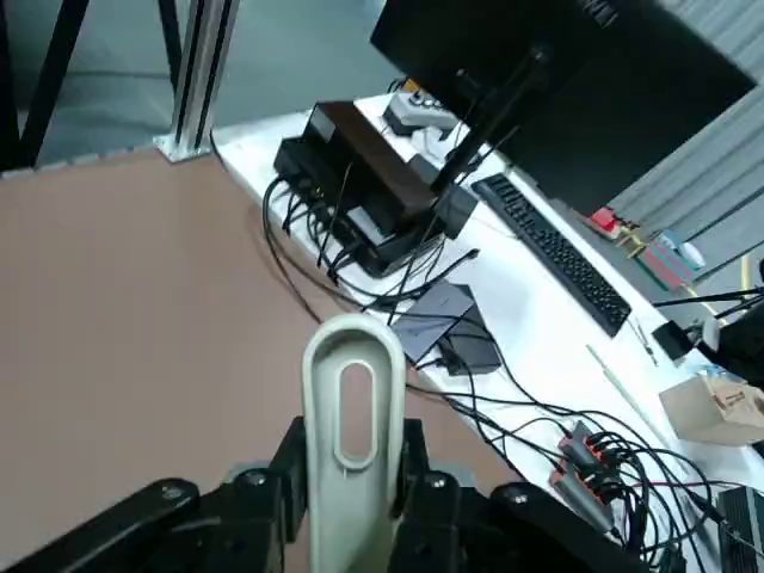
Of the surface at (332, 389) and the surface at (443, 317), the surface at (332, 389) is higher.
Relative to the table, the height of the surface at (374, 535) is 35.8 cm.
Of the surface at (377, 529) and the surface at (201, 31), the surface at (201, 31) is lower.
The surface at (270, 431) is 0.0 cm above the table.
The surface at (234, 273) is 0.0 cm above the table.
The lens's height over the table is 49.8 cm.
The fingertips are 35.8 cm off the table.
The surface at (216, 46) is 17.4 cm above the table.
